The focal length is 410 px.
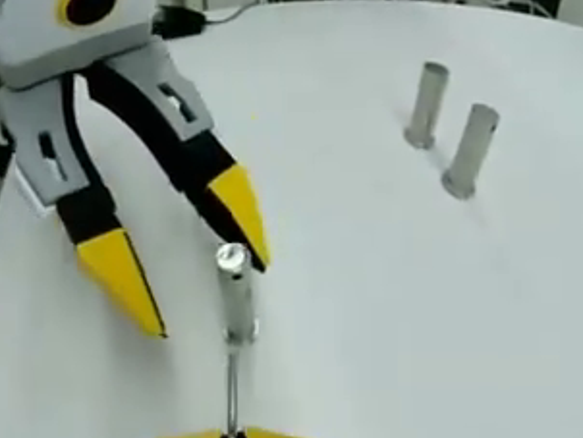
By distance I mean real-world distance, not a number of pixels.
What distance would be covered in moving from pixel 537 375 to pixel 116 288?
0.714 ft

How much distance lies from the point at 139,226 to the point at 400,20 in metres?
0.44

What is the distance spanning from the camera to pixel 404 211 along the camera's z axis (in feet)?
0.85

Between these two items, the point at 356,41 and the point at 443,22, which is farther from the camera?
the point at 443,22

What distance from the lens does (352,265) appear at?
0.23 metres

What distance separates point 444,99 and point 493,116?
0.14 metres

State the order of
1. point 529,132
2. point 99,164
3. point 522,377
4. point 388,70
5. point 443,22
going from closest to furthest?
point 522,377 → point 99,164 → point 529,132 → point 388,70 → point 443,22

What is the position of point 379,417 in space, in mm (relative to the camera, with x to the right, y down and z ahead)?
(44, 90, 172)

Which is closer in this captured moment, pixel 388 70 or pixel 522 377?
pixel 522 377

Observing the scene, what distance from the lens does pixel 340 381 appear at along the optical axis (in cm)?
18.4

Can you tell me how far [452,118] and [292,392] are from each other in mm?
272

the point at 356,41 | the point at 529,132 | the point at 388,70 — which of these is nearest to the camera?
the point at 529,132

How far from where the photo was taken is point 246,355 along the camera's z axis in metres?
0.19

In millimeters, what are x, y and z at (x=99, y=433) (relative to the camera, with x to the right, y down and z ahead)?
(-87, 101, 157)

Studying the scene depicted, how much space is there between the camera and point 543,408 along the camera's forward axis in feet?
0.57

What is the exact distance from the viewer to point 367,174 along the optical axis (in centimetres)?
28.0

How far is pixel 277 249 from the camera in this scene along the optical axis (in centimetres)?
23.5

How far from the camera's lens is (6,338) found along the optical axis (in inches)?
7.22

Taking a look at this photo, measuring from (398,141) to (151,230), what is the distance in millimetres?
194

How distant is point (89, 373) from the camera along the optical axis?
0.18 meters

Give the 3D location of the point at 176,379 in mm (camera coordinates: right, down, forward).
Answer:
(-53, 77, 180)

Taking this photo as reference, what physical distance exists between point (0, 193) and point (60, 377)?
0.571 feet

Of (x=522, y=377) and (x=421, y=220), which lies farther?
(x=421, y=220)
